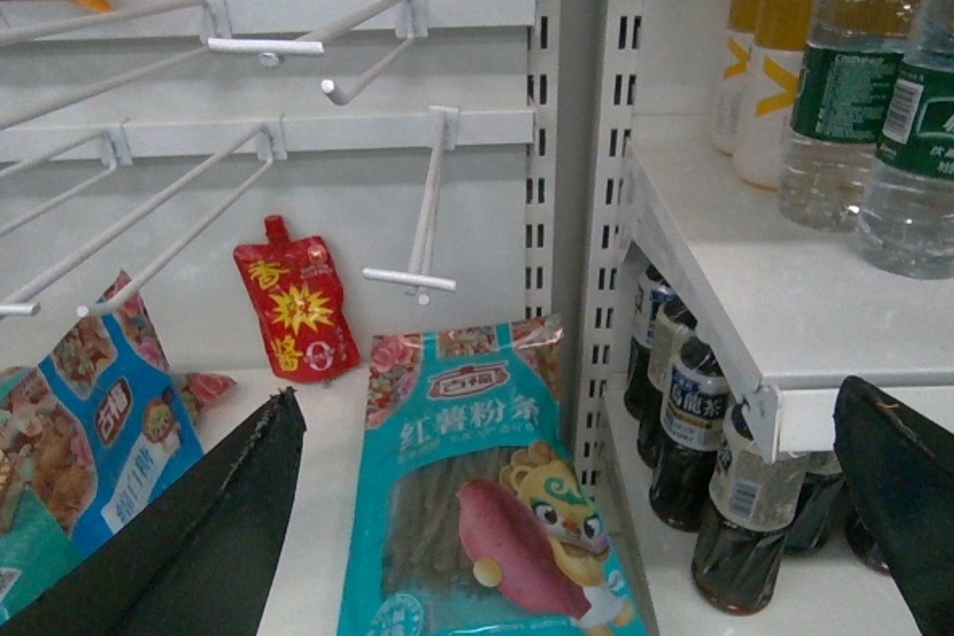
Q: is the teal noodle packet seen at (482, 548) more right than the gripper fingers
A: No
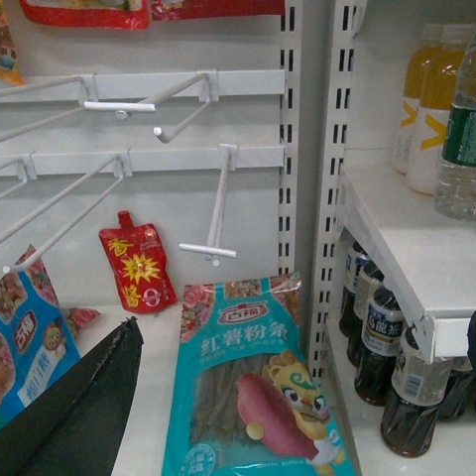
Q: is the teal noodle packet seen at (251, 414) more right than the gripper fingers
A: No
